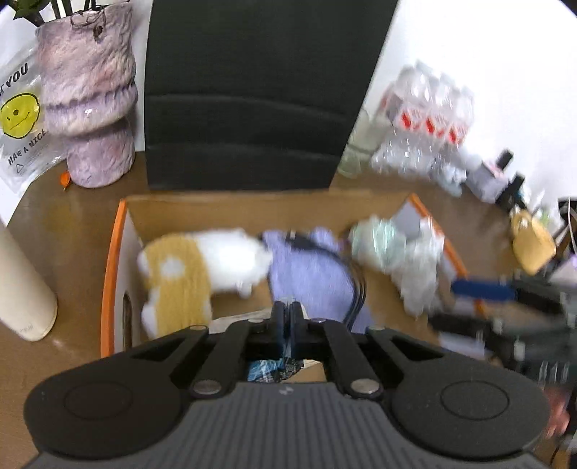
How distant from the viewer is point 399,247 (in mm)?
279

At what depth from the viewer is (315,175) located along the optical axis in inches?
14.21

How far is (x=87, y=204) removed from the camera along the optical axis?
0.911 ft

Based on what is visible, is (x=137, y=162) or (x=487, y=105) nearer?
(x=137, y=162)

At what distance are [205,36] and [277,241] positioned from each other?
9.09 inches

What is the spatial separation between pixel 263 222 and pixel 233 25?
0.691 ft

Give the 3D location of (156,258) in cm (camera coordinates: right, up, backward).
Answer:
(-10.2, -1.3, -19.1)

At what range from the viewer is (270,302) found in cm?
25.3

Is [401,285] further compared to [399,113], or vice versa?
[399,113]

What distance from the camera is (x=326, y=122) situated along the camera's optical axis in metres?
0.30

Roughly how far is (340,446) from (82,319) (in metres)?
0.26

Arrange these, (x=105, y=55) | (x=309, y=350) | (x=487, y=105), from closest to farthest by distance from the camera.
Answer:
(x=309, y=350)
(x=105, y=55)
(x=487, y=105)

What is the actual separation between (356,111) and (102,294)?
0.34 metres

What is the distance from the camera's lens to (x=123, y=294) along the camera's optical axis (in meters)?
0.17

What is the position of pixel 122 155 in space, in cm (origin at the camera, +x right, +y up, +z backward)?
(-22.3, 11.7, -30.0)

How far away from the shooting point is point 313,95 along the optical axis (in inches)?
10.67

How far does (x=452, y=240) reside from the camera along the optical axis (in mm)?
395

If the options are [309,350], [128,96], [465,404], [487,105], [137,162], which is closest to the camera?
[465,404]

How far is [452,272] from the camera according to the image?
10.19 inches

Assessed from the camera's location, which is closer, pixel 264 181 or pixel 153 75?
pixel 153 75

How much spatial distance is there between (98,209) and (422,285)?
0.39 metres

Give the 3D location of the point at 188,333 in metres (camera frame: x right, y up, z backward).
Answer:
(-0.036, -0.033, -0.089)

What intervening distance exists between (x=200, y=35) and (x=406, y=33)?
0.32m
